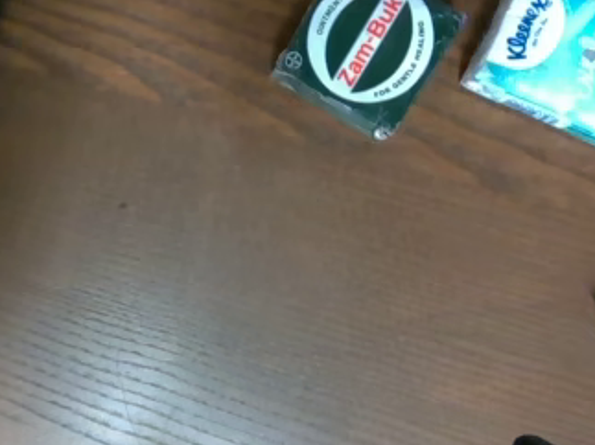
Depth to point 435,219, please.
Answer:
I'd say 12.2in.
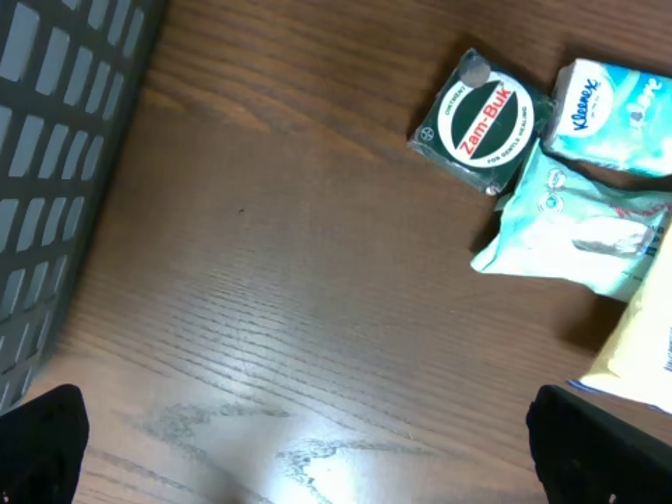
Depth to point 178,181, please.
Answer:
I'd say 11.7in.
